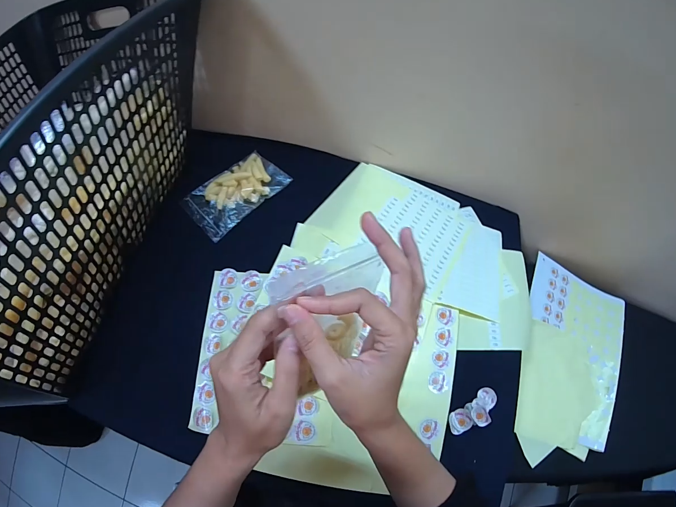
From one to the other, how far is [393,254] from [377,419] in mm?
108

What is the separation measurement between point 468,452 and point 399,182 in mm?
421

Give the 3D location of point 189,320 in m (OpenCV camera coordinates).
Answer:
(-0.188, 0.082, 0.406)

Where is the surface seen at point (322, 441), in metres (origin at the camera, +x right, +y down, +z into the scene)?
(-0.015, 0.208, 0.346)

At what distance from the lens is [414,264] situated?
24.3 cm

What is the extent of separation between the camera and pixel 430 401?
38.5 cm

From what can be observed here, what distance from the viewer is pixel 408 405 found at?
0.380 metres

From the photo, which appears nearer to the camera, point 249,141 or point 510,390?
point 510,390

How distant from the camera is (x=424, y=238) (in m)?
0.510

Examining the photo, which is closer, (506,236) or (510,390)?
(510,390)

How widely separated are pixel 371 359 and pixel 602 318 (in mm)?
653

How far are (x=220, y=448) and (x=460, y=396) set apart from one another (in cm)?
30.6

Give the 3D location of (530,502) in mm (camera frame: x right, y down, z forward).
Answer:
(858, 1041, 1037)

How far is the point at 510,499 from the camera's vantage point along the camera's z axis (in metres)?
1.080

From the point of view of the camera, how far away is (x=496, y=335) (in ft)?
1.469

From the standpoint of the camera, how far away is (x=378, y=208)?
0.529 meters

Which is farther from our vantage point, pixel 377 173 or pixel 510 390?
pixel 377 173

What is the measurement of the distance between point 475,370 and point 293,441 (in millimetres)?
251

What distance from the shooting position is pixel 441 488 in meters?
0.251

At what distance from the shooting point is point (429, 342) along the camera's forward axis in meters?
0.423

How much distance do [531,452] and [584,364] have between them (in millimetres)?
216
